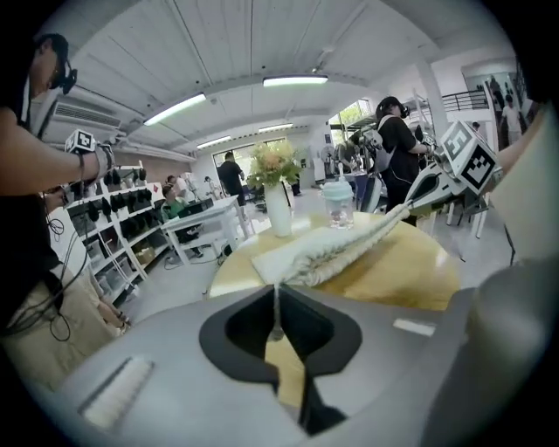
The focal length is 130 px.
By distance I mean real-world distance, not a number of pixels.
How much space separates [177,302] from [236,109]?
14.217 ft

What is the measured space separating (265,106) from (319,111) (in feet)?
6.747

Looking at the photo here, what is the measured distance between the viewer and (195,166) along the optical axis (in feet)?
15.700

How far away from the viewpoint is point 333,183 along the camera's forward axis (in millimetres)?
369

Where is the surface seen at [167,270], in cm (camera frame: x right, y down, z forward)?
(-193.6, 87.9, 184.8)

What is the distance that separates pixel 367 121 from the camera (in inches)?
92.31

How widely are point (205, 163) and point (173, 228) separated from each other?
5058 mm

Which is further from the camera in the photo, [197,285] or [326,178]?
[326,178]

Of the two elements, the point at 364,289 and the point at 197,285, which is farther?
the point at 197,285

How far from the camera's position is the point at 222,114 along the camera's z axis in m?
2.915

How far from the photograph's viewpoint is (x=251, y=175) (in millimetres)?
380

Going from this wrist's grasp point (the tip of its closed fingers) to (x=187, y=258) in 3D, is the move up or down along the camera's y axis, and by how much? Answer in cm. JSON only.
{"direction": "down", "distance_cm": 30.6}

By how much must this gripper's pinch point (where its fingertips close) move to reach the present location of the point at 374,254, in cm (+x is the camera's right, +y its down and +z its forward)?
(21.4, 2.4, 14.6)

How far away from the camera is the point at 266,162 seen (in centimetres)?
33.9

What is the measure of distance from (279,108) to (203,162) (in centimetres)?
363.4

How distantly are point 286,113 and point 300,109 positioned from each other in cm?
53.9

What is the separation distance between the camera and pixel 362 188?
221.9 cm

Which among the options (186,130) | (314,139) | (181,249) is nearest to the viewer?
(181,249)

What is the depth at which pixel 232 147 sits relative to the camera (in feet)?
15.680

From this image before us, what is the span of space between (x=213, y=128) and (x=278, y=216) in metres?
4.730

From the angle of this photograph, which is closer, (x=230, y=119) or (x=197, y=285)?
(x=197, y=285)

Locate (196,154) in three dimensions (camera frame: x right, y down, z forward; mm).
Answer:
(-3325, -2737, 4654)

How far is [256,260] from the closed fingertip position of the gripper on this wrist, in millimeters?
220

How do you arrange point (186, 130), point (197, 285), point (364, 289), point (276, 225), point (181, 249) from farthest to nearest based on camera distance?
point (186, 130) > point (197, 285) > point (181, 249) > point (276, 225) > point (364, 289)

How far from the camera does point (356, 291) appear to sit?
189 millimetres

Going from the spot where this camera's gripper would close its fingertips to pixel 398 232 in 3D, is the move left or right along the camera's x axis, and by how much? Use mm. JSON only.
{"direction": "right", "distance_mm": 341}

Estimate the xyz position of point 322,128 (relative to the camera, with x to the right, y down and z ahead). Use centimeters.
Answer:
(206.1, -415.2, 505.8)
